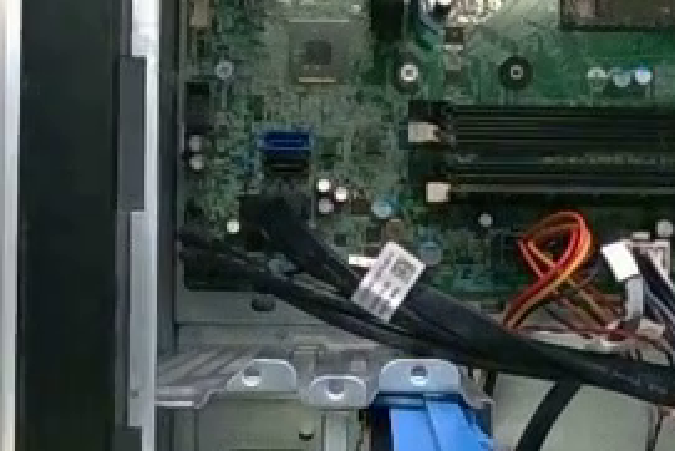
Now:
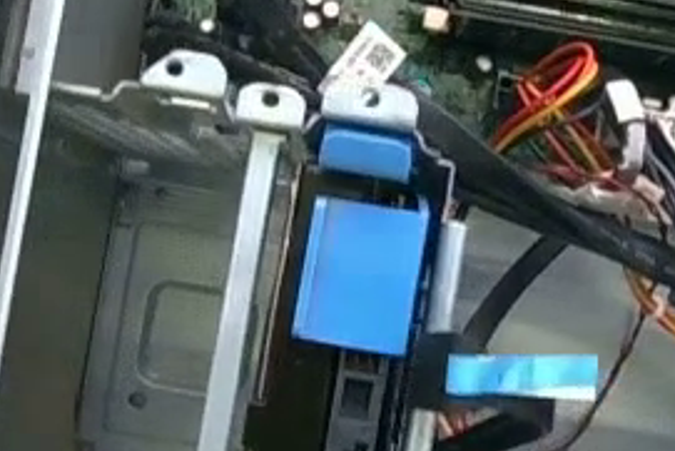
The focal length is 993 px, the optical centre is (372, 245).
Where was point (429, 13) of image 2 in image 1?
[430, 187]
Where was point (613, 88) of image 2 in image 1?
[608, 251]
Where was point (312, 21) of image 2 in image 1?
[326, 206]
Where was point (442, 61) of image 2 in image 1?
[446, 219]
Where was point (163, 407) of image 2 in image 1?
out of view
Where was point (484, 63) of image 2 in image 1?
[486, 220]
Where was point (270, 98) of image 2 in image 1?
[335, 386]
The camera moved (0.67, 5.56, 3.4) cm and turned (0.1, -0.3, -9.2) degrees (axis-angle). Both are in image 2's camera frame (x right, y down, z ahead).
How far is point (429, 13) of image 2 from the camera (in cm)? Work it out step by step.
In image 1: (430, 187)
Lens distortion: small
With the camera's turn undone = (430, 187) rotated by (-0.1, 0.3, 9.2) degrees = (444, 199)
Shift in y = 199 − 13 = 186 px
Pixels from centre = 199 − 245 = -46 px
Depth = (focal length × move down − pixels from centre × move ahead) / shift = (993 × 5.56 − (-46) × 3.4) / 186 = (5521.08 − (-156.4)) / 186 = 5677.48 / 186 = 30.5 cm
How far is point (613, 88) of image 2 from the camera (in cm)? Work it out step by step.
In image 1: (608, 251)
Lens distortion: small
With the camera's turn undone = (608, 251) rotated by (-0.1, 0.3, 9.2) degrees = (609, 291)
Shift in y = 291 − 88 = 203 px
Pixels from centre = 291 − 245 = 46 px
Depth = (focal length × move down − pixels from centre × move ahead) / shift = (993 × 5.56 − 46 × 3.4) / 203 = (5521.08 − 156.4) / 203 = 5364.68 / 203 = 26.4 cm
